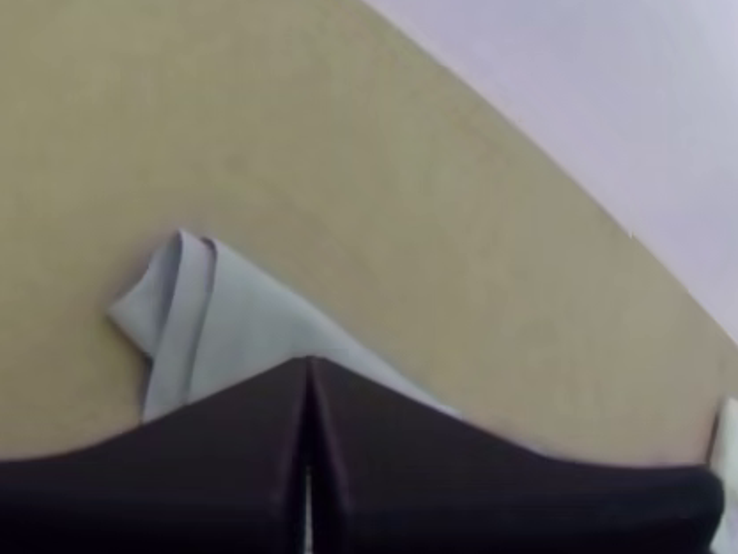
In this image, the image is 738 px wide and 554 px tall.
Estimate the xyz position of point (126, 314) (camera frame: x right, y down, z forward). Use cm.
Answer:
(-8.8, 1.5, 21.0)

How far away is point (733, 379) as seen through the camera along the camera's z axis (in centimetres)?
67.2

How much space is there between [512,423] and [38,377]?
0.263 m

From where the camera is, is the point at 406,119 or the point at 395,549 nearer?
the point at 395,549

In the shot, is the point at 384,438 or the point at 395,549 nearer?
the point at 395,549

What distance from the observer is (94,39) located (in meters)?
0.217

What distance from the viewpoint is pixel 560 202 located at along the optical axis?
429 mm

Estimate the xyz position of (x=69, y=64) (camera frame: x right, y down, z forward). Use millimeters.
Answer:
(-117, -82, 209)

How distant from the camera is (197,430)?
0.065 meters

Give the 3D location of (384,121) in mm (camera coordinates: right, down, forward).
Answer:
(9, -83, 320)

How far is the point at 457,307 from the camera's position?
0.333 meters

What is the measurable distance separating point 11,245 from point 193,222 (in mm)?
75

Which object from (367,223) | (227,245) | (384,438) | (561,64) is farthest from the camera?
(561,64)

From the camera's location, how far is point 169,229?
229 mm

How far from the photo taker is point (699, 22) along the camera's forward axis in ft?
1.358

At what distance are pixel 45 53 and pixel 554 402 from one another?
0.351 metres

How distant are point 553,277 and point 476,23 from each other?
22.0cm

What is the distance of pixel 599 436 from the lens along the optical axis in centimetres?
41.9

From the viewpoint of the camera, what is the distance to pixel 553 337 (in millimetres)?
394

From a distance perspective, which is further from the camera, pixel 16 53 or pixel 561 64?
pixel 561 64

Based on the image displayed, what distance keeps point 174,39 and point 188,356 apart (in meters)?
0.137

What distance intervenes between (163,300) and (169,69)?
10.0 cm

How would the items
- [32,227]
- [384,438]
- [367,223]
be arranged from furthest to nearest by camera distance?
[367,223] > [32,227] > [384,438]
